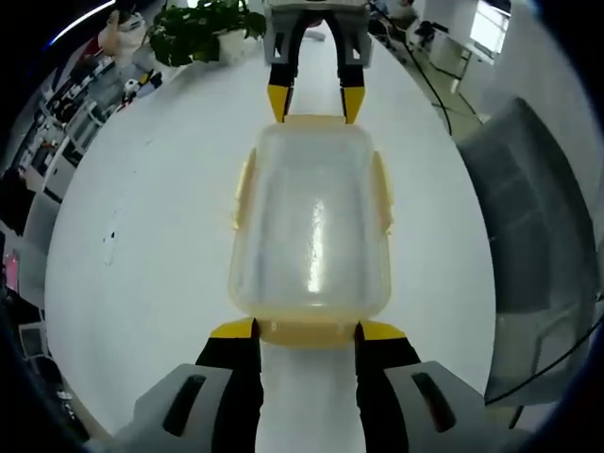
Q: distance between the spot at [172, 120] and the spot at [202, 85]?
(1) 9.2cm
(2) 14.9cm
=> (2)
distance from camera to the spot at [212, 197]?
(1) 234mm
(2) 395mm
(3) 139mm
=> (1)
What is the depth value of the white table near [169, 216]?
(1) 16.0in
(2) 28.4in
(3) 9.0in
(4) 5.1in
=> (3)
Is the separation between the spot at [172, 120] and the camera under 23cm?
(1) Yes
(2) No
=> (2)
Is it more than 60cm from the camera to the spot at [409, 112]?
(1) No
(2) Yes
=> (1)
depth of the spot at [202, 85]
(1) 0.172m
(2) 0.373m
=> (2)
